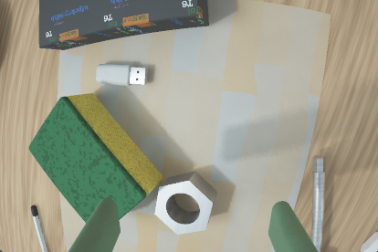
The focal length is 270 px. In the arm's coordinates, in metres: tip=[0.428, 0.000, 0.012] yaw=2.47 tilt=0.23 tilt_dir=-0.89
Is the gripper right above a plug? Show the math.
Plug: pixel (121, 74)
Going straight down, the gripper lands at: (216, 175)
Gap right in the picture ≈ -0.068 m
Gap up in the picture ≈ 0.073 m
Picture right, in the arm's axes = (cos(yaw), sin(yaw)) = (cos(2.47), sin(2.47)) = (-0.783, 0.622)
Picture up, in the arm's axes = (-sin(yaw), cos(yaw)) = (-0.622, -0.783)
Move = gap right × picture right + gap up × picture up = -0.068 × (-0.783, 0.622) + 0.073 × (-0.622, -0.783) = (0.008, -0.099) m
Goal = tip + move = (0.428, 0.000) + (0.008, -0.099) = (0.436, -0.099) m
Length of the move = √(0.008² + (-0.099)²) = 0.099 m
Lined up (within 0.02 m)? 0.099 ≥ 0.02, so no
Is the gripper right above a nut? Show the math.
Nut: pixel (178, 214)
Going straight down, the gripper lands at: (216, 175)
Gap right in the picture ≈ -0.025 m
Gap up in the picture ≈ -0.029 m
Picture right, in the arm's axes = (cos(yaw), sin(yaw)) = (cos(2.47), sin(2.47)) = (-0.783, 0.622)
Picture up, in the arm's axes = (-sin(yaw), cos(yaw)) = (-0.622, -0.783)
Move = gap right × picture right + gap up × picture up = -0.025 × (-0.783, 0.622) + (-0.029) × (-0.622, -0.783) = (0.038, 0.007) m
Goal = tip + move = (0.428, 0.000) + (0.038, 0.007) = (0.466, 0.007) m
Length of the move = √(0.038² + 0.007²) = 0.039 m
Lined up (within 0.02 m)? 0.039 ≥ 0.02, so no
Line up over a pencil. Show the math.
Pencil: pixel (42, 239)
Going straight down, the gripper lands at: (216, 175)
Gap right in the picture ≈ -0.187 m
Gap up in the picture ≈ -0.095 m
Picture right, in the arm's axes = (cos(yaw), sin(yaw)) = (cos(2.47), sin(2.47)) = (-0.783, 0.622)
Picture up, in the arm's axes = (-sin(yaw), cos(yaw)) = (-0.622, -0.783)
Move = gap right × picture right + gap up × picture up = -0.187 × (-0.783, 0.622) + (-0.095) × (-0.622, -0.783) = (0.206, -0.042) m
Goal = tip + move = (0.428, 0.000) + (0.206, -0.042) = (0.634, -0.042) m
Length of the move = √(0.206² + (-0.042)²) = 0.210 m
Lined up before the move (within 0.02 m)? 0.210 ≥ 0.02, so no
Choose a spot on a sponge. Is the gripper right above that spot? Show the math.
Sponge: pixel (92, 157)
Going straight down, the gripper lands at: (216, 175)
Gap right in the picture ≈ -0.075 m
Gap up in the picture ≈ 0.019 m
Picture right, in the arm's axes = (cos(yaw), sin(yaw)) = (cos(2.47), sin(2.47)) = (-0.783, 0.622)
Picture up, in the arm's axes = (-sin(yaw), cos(yaw)) = (-0.622, -0.783)
Move = gap right × picture right + gap up × picture up = -0.075 × (-0.783, 0.622) + 0.019 × (-0.622, -0.783) = (0.047, -0.062) m
Goal = tip + move = (0.428, 0.000) + (0.047, -0.062) = (0.475, -0.062) m
Length of the move = √(0.047² + (-0.062)²) = 0.078 m
Lined up (within 0.02 m)? 0.078 ≥ 0.02, so no
